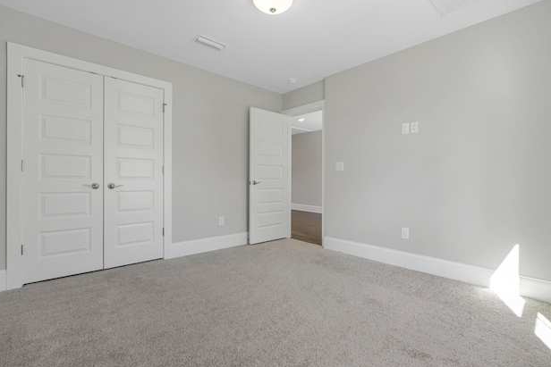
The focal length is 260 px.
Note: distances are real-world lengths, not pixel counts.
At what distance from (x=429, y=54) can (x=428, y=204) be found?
5.49ft

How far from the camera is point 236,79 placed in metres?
3.95

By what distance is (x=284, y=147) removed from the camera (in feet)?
14.6

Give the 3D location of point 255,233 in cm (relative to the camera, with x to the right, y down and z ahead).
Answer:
(-32, 79, 403)

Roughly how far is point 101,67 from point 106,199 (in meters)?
1.45

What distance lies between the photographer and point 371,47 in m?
3.00

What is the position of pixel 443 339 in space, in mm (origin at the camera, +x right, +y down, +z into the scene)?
(1069, 999, 1654)

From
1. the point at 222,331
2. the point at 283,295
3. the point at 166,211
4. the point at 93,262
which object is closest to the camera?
the point at 222,331

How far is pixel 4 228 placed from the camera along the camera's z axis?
2299 mm

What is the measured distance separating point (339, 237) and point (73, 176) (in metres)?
3.31

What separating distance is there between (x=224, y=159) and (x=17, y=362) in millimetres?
2873

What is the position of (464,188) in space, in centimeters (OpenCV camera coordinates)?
(192, 5, 263)

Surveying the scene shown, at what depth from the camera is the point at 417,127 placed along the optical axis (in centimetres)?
296

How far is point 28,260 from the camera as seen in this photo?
2405 mm

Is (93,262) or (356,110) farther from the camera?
(356,110)

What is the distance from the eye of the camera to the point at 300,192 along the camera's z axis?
8.69m

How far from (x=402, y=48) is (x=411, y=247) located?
234 cm

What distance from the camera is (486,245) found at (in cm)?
252

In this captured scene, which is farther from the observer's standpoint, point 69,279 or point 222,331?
point 69,279

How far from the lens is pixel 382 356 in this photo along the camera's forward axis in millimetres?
1490

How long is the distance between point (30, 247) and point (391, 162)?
3942 mm

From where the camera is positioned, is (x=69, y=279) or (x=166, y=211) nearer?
(x=69, y=279)

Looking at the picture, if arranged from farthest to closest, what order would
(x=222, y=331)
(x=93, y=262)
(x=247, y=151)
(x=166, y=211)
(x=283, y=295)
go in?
(x=247, y=151) > (x=166, y=211) > (x=93, y=262) > (x=283, y=295) > (x=222, y=331)
